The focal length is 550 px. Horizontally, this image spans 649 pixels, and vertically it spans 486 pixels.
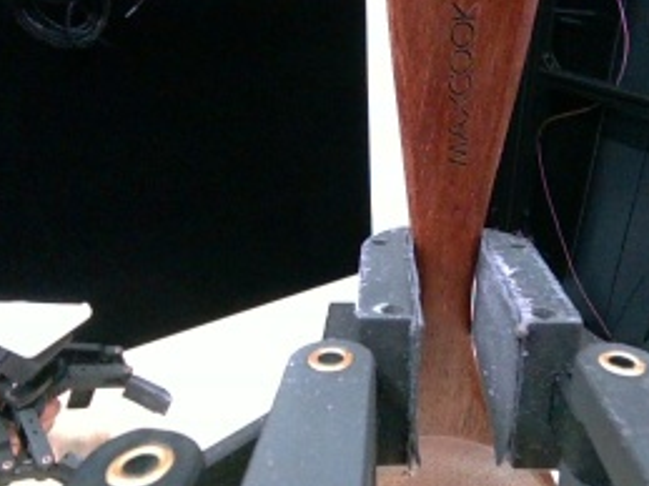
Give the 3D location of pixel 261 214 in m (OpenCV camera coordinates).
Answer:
(-0.137, -0.066, 1.256)

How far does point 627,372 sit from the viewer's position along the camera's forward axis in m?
0.062

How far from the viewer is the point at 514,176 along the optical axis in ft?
4.501

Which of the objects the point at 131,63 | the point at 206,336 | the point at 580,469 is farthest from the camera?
the point at 131,63

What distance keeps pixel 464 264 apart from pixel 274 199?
1176 mm

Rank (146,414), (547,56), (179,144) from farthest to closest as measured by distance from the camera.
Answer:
(547,56), (179,144), (146,414)

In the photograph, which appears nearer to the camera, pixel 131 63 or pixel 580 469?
pixel 580 469

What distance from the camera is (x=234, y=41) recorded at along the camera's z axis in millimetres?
1071

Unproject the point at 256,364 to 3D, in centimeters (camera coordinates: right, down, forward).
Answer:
(-6.8, 12.7, 58.4)

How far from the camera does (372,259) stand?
0.088 meters

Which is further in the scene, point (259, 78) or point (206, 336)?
point (259, 78)

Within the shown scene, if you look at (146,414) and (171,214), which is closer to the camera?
(146,414)

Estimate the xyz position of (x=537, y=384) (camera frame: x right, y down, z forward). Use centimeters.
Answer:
(2.9, 1.9, 7.0)

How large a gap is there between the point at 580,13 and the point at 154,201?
104.0cm

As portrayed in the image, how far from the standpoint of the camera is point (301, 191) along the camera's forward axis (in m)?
1.275

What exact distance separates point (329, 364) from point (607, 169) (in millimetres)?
1417

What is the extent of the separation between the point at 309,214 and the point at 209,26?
467 mm

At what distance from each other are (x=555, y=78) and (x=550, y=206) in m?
0.355

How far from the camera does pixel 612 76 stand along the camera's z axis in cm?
118.0

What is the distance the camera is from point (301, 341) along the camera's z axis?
60.9 centimetres

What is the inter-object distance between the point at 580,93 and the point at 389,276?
1.300m

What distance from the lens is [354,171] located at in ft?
4.316

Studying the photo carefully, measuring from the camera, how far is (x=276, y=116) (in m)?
1.174
